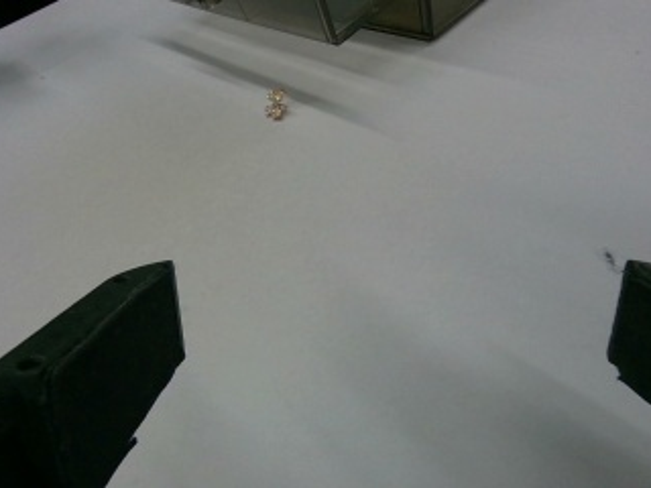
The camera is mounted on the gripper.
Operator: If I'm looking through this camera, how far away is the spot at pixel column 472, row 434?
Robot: 11.8 cm.
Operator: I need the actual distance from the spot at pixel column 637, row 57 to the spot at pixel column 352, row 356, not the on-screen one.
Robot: 19.5 cm.
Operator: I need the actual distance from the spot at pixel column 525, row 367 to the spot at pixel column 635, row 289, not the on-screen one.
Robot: 5.6 cm.
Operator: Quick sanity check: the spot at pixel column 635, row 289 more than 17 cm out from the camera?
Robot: No.
